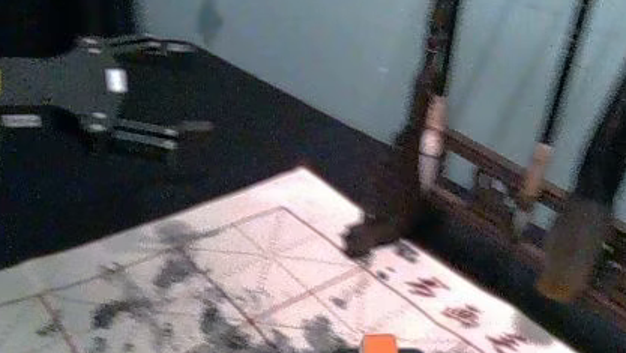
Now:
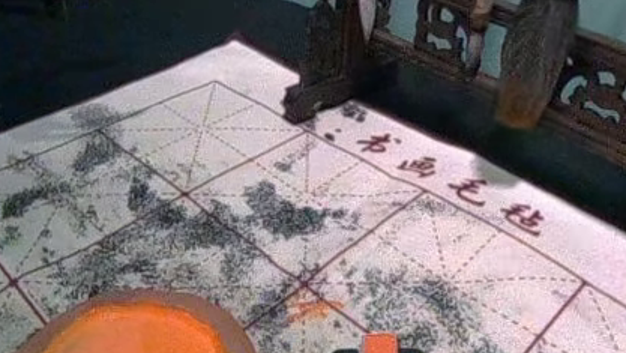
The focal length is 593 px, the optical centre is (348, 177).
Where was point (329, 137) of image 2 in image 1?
[382, 276]
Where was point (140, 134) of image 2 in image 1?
[214, 255]
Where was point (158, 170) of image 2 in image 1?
[228, 294]
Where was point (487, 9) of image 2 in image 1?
[536, 193]
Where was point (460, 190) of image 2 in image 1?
[499, 344]
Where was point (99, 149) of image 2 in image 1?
[177, 267]
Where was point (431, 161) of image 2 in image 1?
[474, 311]
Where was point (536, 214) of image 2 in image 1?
out of view
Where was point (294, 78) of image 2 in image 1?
[355, 213]
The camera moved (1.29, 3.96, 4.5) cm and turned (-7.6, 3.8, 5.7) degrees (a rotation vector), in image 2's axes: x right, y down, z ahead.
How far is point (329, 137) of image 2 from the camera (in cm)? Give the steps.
Match in image 1: (382, 276)
Lens distortion: small
Corrected for the turn = (382, 276) rotated by (7.6, -3.8, -5.7) degrees = (348, 195)
Disparity in y = 195 - 137 = 58 px
Pixels from centre = 195 - 177 = 18 px
Depth = (focal length · move down - pixels from centre · move ahead) / disparity = (593 · 3.96 - 18 · 4.5) / 58 = (2348.28 - 81) / 58 = 2267.28 / 58 = 39.1 cm
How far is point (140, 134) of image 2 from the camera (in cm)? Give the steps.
Match in image 1: (214, 255)
Lens distortion: small
Corrected for the turn = (214, 255) rotated by (7.6, -3.8, -5.7) degrees = (178, 192)
Disparity in y = 192 - 134 = 58 px
Pixels from centre = 192 - 177 = 15 px
Depth = (focal length · move down - pixels from centre · move ahead) / disparity = (593 · 3.96 - 15 · 4.5) / 58 = (2348.28 - 67.5) / 58 = 2280.78 / 58 = 39.3 cm
